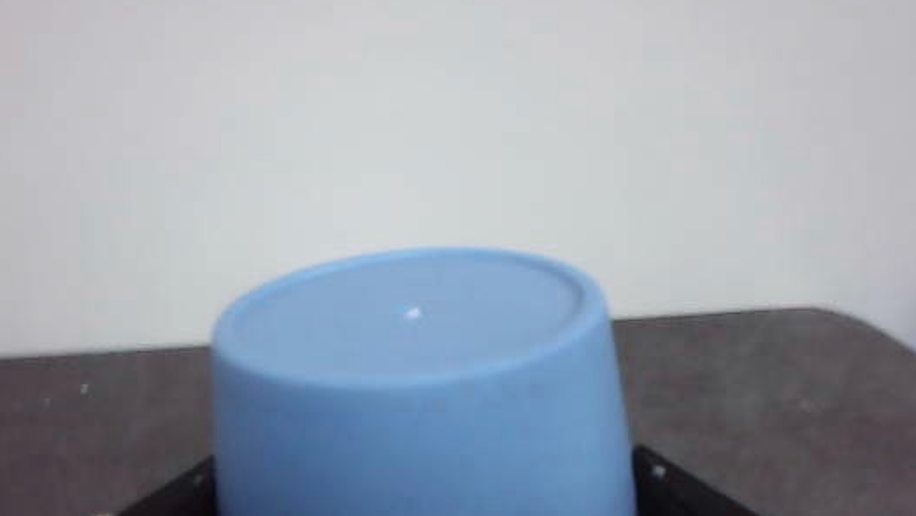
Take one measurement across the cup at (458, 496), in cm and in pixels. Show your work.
Physical size ≈ 5.7 cm
Opposite edges: (220, 511), (632, 486)
Size in the image = √((632 - 220)² + (511 - 486)²) = 413 px
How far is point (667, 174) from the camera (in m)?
0.708
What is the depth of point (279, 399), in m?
0.095
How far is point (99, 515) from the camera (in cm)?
49.2
